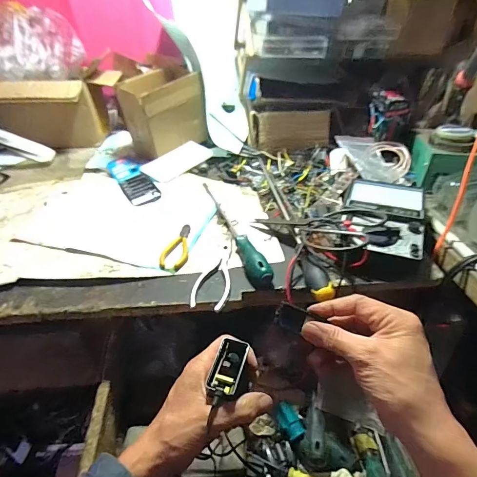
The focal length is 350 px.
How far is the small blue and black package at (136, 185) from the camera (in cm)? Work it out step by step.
Edges: (116, 159), (150, 203)
Physical size across the view: about 10.7 cm
Apparent size = sqrt((150 - 116)^2 + (203 - 159)^2) = 56 px
Depth = focal length * physical size / apparent size = 350 * 10.7 / 56 = 66.9 cm
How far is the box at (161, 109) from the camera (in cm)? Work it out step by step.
Edges: (123, 121), (203, 95)
Physical size across the view: about 17.6 cm
Apparent size = sqrt((203 - 123)^2 + (121 - 95)^2) = 84 px
Depth = focal length * physical size / apparent size = 350 * 17.6 / 84 = 73.3 cm
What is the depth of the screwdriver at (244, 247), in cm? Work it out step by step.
Edges: (206, 184), (257, 290)
Physical size across the view: about 18.3 cm
Apparent size = sqrt((257 - 206)^2 + (290 - 184)^2) = 118 px
Depth = focal length * physical size / apparent size = 350 * 18.3 / 118 = 54.3 cm
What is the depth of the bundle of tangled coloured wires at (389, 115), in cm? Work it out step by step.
Edges: (389, 90), (389, 140)
Physical size across the view: about 9.5 cm
Apparent size = 140 - 90 = 50 px
Depth = focal length * physical size / apparent size = 350 * 9.5 / 50 = 66.5 cm
